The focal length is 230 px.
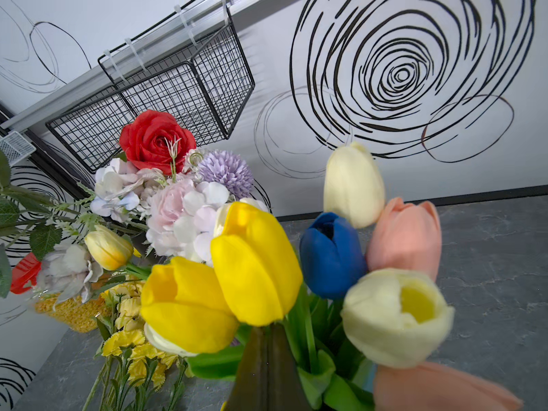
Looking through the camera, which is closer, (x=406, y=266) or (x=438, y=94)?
(x=406, y=266)

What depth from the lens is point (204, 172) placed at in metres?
0.221

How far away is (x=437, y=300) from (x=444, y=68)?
409mm

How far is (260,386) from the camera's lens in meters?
0.064

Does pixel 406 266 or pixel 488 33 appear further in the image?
pixel 488 33

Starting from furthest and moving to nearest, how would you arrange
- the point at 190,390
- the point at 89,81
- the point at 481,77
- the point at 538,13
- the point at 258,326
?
the point at 89,81 → the point at 190,390 → the point at 481,77 → the point at 538,13 → the point at 258,326

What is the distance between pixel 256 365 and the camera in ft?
0.227

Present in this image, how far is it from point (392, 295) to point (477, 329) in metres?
0.361

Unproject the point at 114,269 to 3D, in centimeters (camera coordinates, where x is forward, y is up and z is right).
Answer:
(23.4, -6.2, -16.6)

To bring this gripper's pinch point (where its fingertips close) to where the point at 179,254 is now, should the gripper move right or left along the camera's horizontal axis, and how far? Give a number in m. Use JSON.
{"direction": "left", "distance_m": 0.076}

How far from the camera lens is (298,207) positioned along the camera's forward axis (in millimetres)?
601

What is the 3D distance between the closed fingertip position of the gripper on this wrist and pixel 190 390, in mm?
409

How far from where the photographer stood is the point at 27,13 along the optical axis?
1.315 ft

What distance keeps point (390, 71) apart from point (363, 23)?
0.264 ft

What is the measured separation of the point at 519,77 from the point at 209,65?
0.470 m

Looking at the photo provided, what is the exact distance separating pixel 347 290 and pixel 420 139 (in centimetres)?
42.3

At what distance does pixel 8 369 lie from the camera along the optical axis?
0.540 metres

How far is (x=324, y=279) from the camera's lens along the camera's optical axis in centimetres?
11.0

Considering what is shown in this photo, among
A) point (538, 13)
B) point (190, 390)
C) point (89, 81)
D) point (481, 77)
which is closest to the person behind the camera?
point (538, 13)

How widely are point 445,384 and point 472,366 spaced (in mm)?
314

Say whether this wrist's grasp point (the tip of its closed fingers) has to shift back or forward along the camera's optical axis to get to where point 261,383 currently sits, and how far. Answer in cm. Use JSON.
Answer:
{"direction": "back", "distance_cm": 3.1}

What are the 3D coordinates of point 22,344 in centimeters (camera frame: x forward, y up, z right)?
(56.7, -33.2, -64.5)

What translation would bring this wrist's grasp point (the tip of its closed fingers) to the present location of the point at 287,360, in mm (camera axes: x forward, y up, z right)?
(-24, 5, 7)

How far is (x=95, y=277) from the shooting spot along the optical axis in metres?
0.235

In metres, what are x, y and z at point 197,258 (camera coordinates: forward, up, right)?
(0.178, -0.039, -0.060)

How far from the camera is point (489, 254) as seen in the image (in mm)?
376
